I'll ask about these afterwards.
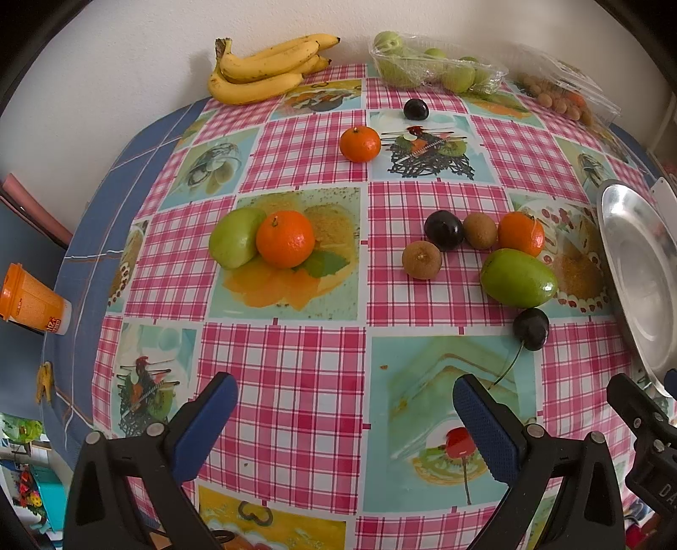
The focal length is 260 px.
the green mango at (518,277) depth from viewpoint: 0.129 meters
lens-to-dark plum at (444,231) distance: 0.158 meters
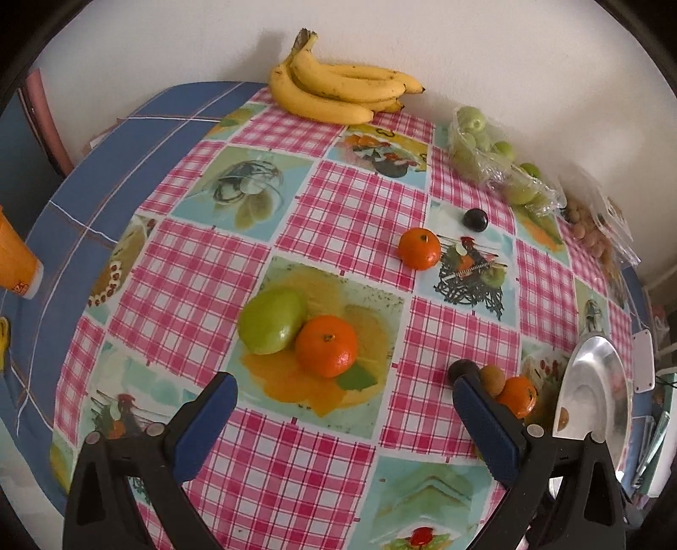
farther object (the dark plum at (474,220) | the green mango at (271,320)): The dark plum
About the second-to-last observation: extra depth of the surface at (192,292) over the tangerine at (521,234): 0.054 meters
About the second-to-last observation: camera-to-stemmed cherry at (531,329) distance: 0.131 meters
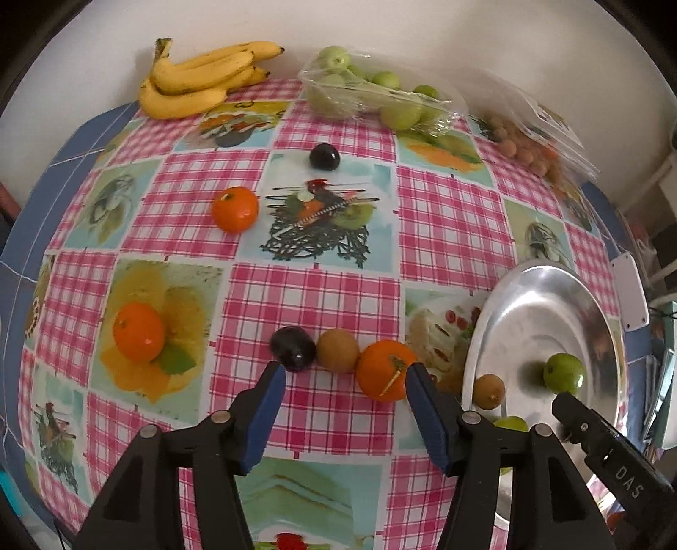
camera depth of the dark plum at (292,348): 0.142 meters
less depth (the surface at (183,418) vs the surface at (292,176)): The surface at (183,418)
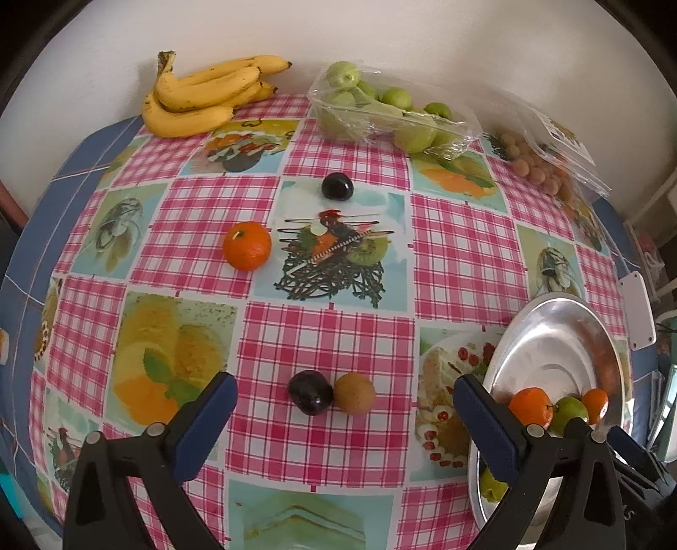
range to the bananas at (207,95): 0.213 meters
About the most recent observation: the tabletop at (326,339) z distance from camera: 0.177 meters
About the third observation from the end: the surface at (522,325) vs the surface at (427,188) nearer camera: The surface at (522,325)
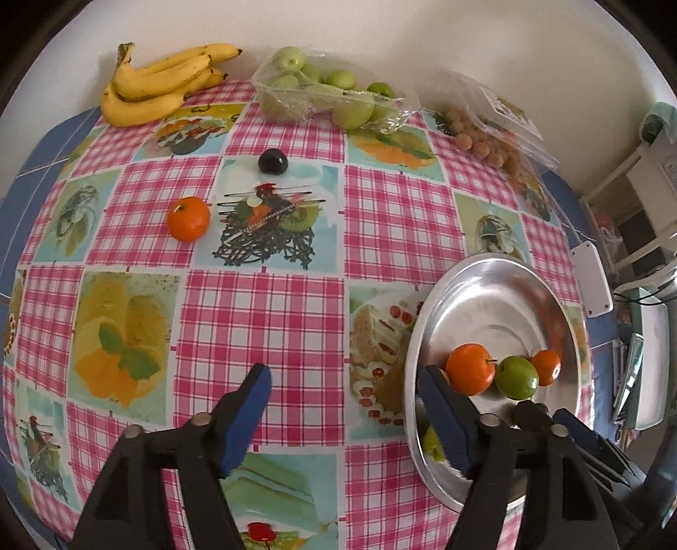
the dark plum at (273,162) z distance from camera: 0.201 meters
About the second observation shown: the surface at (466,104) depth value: 0.299 meters
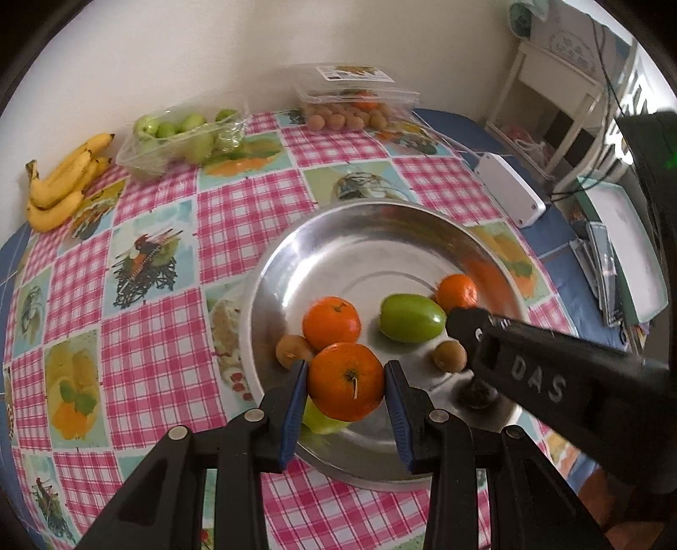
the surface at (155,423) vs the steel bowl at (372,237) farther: The steel bowl at (372,237)
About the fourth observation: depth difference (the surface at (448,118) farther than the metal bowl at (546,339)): 0.067 meters
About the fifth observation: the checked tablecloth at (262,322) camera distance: 0.178 meters
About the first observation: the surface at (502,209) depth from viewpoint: 0.180 meters
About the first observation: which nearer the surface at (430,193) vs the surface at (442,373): The surface at (442,373)
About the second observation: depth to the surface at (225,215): 0.217 meters
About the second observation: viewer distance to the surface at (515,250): 0.257 meters
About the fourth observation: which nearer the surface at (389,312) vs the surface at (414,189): The surface at (389,312)
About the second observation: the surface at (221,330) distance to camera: 0.180 meters
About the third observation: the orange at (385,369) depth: 0.136 meters
